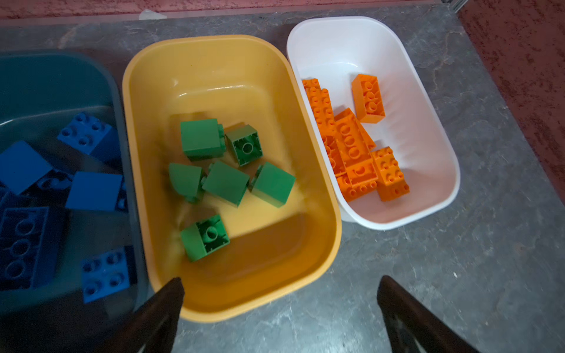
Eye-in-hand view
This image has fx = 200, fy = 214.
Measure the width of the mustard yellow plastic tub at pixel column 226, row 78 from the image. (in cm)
About 16.4 cm
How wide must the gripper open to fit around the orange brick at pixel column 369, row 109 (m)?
About 0.040 m
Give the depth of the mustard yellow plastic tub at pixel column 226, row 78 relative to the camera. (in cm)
About 25.5 cm
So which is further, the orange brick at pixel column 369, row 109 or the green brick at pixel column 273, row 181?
The orange brick
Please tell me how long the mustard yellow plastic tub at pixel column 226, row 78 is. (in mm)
About 246 mm
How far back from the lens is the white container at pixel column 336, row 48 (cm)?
About 28.9 cm
